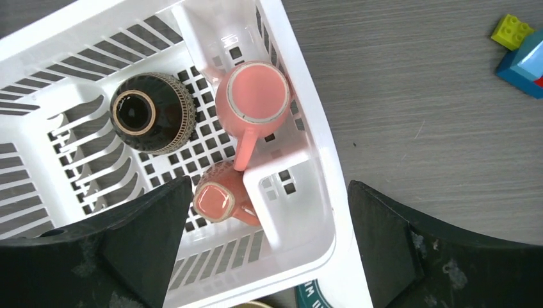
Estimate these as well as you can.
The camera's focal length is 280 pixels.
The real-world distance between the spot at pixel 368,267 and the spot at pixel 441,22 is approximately 37 centimeters.
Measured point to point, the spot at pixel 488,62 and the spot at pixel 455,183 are 17 centimeters apart.
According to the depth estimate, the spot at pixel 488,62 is 36 centimeters from the camera.
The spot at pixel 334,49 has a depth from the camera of 37 centimeters.
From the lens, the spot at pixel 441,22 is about 36 centimeters away.
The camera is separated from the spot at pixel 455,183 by 38 centimeters.
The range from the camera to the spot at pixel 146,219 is 10 centimeters.
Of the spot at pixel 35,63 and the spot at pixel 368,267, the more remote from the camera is the spot at pixel 35,63.
